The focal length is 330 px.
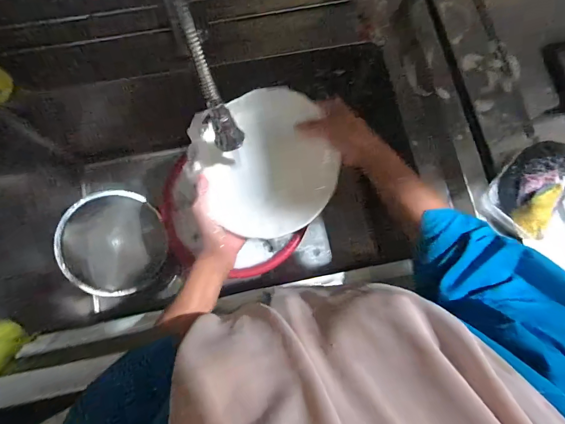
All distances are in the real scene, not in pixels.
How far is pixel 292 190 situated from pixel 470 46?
1.415 feet

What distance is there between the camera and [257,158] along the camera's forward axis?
477 millimetres

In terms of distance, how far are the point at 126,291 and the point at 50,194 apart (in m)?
0.254

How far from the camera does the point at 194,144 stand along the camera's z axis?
1.593ft

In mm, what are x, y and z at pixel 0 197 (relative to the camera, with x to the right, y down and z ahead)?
(-481, -25, 555)

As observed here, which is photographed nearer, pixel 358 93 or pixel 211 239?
pixel 211 239

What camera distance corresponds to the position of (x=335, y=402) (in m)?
0.211

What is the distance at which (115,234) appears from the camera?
0.759 meters

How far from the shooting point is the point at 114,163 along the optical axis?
759 mm

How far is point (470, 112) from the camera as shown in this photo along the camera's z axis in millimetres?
562

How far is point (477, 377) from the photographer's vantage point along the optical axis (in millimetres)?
205

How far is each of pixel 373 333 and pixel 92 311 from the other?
72.6 cm

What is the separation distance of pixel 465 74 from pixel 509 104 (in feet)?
0.292

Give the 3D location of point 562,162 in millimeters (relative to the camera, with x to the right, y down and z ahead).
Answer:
(409, -73, 476)

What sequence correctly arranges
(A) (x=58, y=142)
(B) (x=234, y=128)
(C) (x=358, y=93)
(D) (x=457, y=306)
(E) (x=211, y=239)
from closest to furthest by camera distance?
(D) (x=457, y=306)
(B) (x=234, y=128)
(E) (x=211, y=239)
(C) (x=358, y=93)
(A) (x=58, y=142)

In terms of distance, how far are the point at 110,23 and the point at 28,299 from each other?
53.5 cm

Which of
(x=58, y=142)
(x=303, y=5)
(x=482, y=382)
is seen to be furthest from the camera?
(x=58, y=142)

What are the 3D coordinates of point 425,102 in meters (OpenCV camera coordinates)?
(0.251, -0.191, 0.571)

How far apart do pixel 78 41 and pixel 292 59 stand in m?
0.401

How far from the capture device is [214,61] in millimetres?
589

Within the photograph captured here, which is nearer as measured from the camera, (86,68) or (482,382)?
(482,382)

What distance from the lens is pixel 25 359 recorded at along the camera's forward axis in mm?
488

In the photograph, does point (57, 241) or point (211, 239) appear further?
point (57, 241)
